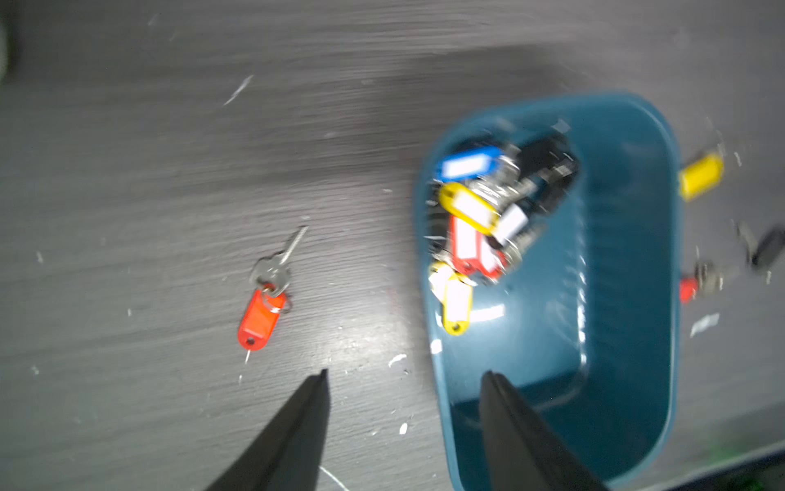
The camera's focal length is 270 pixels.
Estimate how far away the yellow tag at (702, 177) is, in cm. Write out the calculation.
True size ≈ 2.7 cm
Opposite edges: (693, 163), (709, 189)
Apparent size = √((709 - 693)² + (189 - 163)²) = 31 px
Depth = focal length · true size / apparent size = 270 · 2.7 / 31 = 23.5 cm
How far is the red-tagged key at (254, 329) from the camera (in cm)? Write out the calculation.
True size ≈ 4.1 cm
Opposite edges: (246, 349), (270, 296)
Apparent size = √((270 - 246)² + (349 - 296)²) = 58 px
Depth = focal length · true size / apparent size = 270 · 4.1 / 58 = 19.1 cm
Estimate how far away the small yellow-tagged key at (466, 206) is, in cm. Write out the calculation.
True size ≈ 4.6 cm
Opposite edges: (441, 189), (493, 224)
Apparent size = √((493 - 441)² + (224 - 189)²) = 63 px
Depth = focal length · true size / apparent size = 270 · 4.6 / 63 = 19.7 cm
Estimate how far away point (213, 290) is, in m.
0.19
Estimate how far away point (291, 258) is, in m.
0.20
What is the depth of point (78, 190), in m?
0.17
